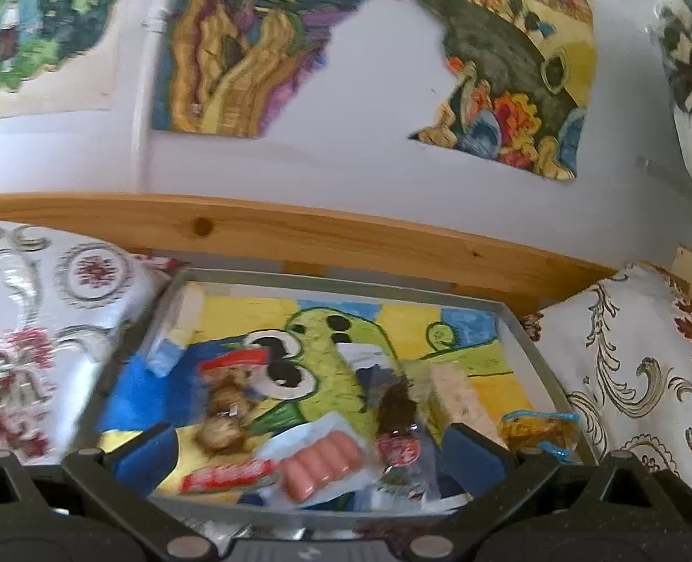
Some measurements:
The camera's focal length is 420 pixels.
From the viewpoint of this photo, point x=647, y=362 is 30.8cm away.
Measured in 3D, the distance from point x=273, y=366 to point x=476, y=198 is 31.8cm.
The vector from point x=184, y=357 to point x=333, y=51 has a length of 35.2cm.
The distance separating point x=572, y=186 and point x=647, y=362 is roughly 27.5cm.
